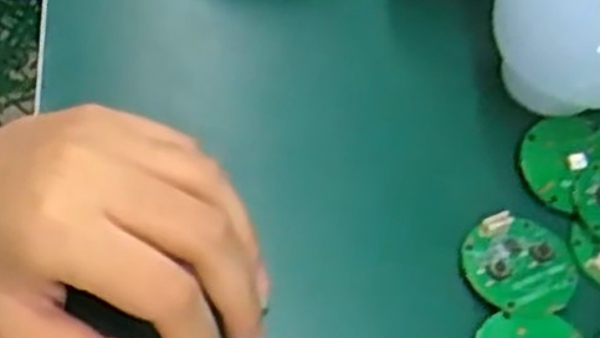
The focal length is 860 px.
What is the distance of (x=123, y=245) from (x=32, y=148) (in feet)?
0.146

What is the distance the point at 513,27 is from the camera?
11.57 inches

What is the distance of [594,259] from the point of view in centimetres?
29.8

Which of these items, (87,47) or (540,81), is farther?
(87,47)

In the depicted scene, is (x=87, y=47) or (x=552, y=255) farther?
(x=87, y=47)

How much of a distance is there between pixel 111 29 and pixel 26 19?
0.810 meters

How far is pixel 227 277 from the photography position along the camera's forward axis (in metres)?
0.250

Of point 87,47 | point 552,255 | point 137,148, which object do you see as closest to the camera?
point 137,148

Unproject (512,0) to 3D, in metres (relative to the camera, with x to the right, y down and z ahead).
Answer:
(0.068, -0.055, 0.294)

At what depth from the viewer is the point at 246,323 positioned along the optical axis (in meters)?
0.261

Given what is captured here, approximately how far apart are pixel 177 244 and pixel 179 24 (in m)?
0.133

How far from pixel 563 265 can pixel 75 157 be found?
161 millimetres

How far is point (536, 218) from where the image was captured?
306mm

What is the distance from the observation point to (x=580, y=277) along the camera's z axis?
0.296 metres

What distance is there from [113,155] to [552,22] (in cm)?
14.5

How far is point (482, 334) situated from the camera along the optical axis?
28.1 cm

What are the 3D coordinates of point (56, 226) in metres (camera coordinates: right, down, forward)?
(-0.065, 0.016, 0.226)

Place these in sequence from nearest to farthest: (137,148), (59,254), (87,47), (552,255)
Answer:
(59,254), (137,148), (552,255), (87,47)

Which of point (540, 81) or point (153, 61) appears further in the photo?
point (153, 61)

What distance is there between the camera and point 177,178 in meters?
0.250

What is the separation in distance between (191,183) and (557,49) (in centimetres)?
12.5

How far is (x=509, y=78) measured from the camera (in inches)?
12.28

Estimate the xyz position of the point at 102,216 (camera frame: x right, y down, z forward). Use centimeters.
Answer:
(-5.5, 1.3, 23.5)
